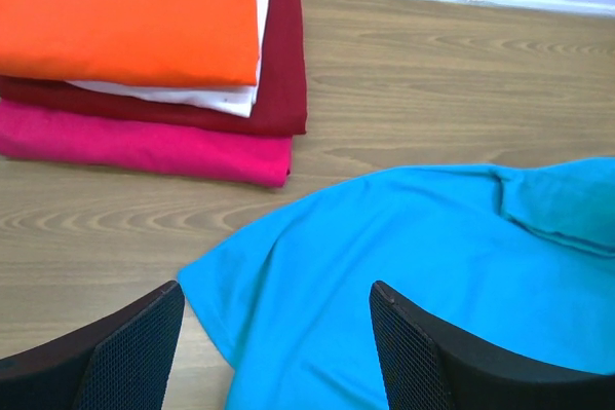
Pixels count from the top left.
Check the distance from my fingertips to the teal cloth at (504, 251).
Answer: My estimate: 34.2 cm.
